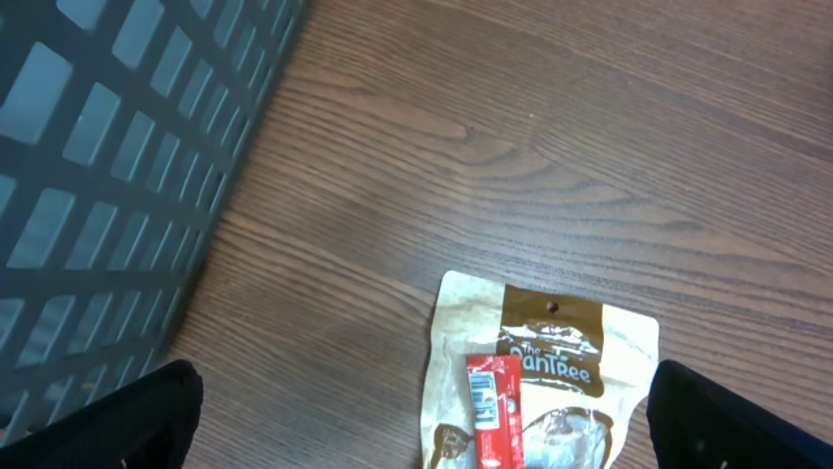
What is the depth gap between the gripper fingertips and the red stick pack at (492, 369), along the approach direction only? Reply in plain English. The along-axis distance from the fingertips to the red stick pack works out to 12.8 centimeters.
Tool tip moves 6 centimeters along its heading. Still short of the snack bag at (582, 343) afterwards? (yes/no) yes
For alignment with the snack bag at (582, 343), would you move the gripper left or right? Reply in plain English. Relative to my fingers, the snack bag at (582, 343) is on my right.
Please say whether the red stick pack lies to the right of the robot's hand. (yes/no) yes
